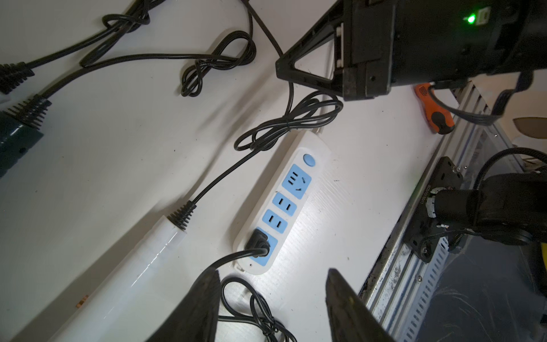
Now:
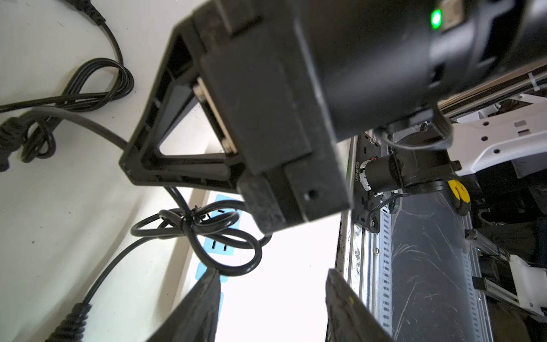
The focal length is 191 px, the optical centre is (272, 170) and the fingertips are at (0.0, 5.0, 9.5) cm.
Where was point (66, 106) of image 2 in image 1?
[211, 63]
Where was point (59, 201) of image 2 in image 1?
[193, 130]
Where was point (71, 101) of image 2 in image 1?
[215, 60]
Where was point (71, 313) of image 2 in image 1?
[186, 205]
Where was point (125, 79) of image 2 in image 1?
[250, 51]
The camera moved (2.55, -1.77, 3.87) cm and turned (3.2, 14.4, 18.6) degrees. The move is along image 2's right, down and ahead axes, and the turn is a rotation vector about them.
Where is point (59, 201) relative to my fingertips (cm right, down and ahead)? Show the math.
Match in image 1: (193, 130)
Lens distortion: small
Without the rotation = (193, 130) rotated by (-3.2, -14.4, -18.6) degrees = (122, 175)
Shift in x = 122 - 59 = 63 px
Pixels from centre = 122 - 272 = -150 px
Depth = (focal length × move right - pixels from centre × move ahead) / shift = (191 × 2.55 - (-150) × 3.87) / 63 = (487.05 - (-580.5)) / 63 = 1067.55 / 63 = 16.9 cm
Right of the camera ≈ -18.9 cm
Down from the camera ≈ 2.6 cm
Offset = (right, down, depth) - fingertips = (-18.9, 2.6, 16.9) - (0.0, 5.0, 9.5) = (-18.9, -2.4, 7.4) cm
Is that point where the fingertips would close? no
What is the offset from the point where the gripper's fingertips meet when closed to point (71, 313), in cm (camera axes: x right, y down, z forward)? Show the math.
Match in image 1: (186, 205)
Lens distortion: small
Without the rotation = (186, 205) rotated by (-3.2, -14.4, -18.6) degrees = (140, 261)
Shift in x = 140 - 71 = 69 px
Pixels from centre = 140 - 272 = -132 px
Depth = (focal length × move right - pixels from centre × move ahead) / shift = (191 × 2.55 - (-132) × 3.87) / 69 = (487.05 - (-510.84)) / 69 = 997.89 / 69 = 14.5 cm
Right of the camera ≈ -15.4 cm
Down from the camera ≈ 10.2 cm
Offset = (right, down, depth) - fingertips = (-15.4, 10.2, 14.5) - (0.0, 5.0, 9.5) = (-15.4, 5.2, 5.0) cm
Is that point where the fingertips would close? no
